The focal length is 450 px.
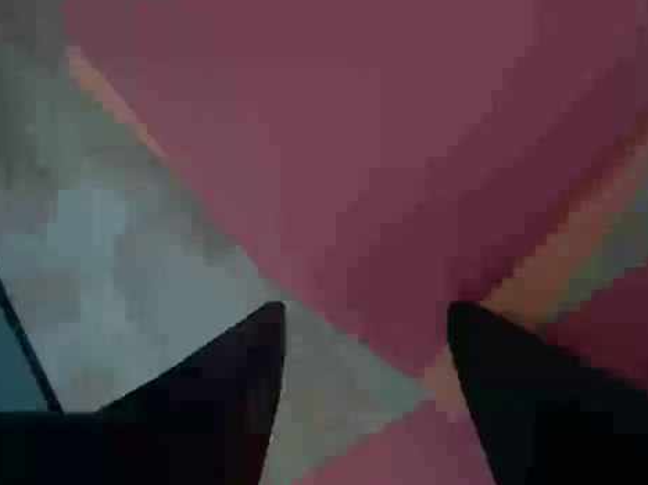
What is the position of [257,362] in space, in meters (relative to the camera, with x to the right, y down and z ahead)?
(-0.011, 0.021, 0.077)

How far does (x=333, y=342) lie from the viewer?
141 millimetres

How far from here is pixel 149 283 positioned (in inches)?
7.93

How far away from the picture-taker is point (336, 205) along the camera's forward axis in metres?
0.132

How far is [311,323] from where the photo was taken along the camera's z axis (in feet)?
0.478

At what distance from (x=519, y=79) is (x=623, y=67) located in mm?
19

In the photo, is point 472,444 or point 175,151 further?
point 175,151

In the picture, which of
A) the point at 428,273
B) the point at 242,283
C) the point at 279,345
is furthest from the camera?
the point at 242,283

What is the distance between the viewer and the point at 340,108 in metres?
0.126

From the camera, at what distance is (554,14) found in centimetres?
9.1

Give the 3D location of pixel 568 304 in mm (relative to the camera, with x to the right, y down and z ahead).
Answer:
(53, 14, 98)

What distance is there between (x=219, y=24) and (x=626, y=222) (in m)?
0.133

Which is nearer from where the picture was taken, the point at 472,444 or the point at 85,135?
the point at 472,444

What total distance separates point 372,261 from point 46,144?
8.27 inches

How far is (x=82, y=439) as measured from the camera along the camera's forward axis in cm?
3.5

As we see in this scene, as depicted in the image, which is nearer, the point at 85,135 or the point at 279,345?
the point at 279,345

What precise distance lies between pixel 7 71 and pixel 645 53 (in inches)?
12.13

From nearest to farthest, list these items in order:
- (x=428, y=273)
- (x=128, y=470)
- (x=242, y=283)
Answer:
(x=128, y=470)
(x=428, y=273)
(x=242, y=283)

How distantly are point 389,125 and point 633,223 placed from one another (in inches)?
2.35

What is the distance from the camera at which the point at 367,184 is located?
12.4 cm

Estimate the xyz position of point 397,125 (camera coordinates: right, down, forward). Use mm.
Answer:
(19, -30, 116)

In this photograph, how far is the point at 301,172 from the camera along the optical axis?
138 millimetres

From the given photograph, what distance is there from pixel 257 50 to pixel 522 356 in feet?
0.386
